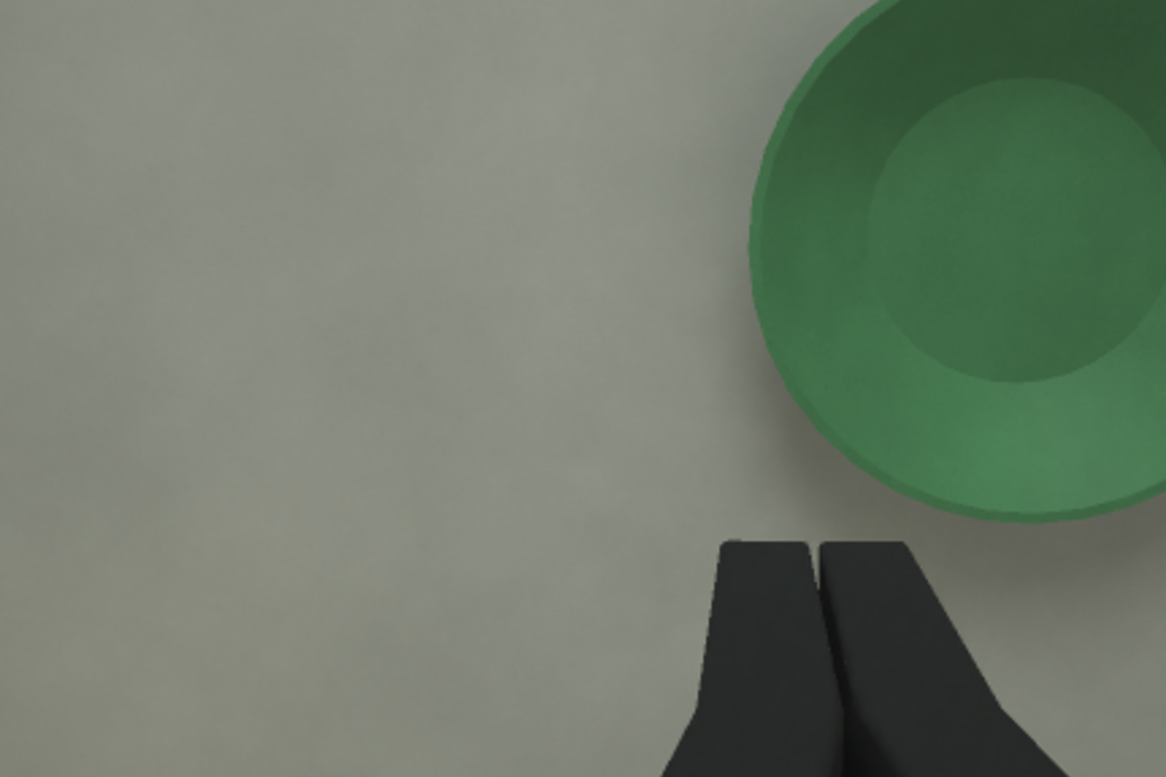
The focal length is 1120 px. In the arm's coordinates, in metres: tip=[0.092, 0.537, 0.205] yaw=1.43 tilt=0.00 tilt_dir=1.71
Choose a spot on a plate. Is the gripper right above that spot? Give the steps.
Plate: pixel (1042, 234)
Where the gripper would land: (739, 244)
Offset right in the picture ≈ 0.082 m
Offset up in the picture ≈ 0.004 m
Picture right, in the arm's axes = (cos(yaw), sin(yaw)) = (cos(1.43), sin(1.43)) = (0.140, 0.990)
Picture up, in the arm's axes = (-sin(yaw), cos(yaw)) = (-0.990, 0.140)
Move = offset right * picture right + offset up * picture up = 0.082 * (0.140, 0.990) + 0.004 * (-0.990, 0.140) = (0.008, 0.082) m
New position = tip + move = (0.092, 0.537) + (0.008, 0.082) = (0.100, 0.619) m
Distance to move = sqrt(0.008^2 + 0.082^2) = 0.082 m
Lined up (within 0.02 m)? 0.082 >= 0.02, so no
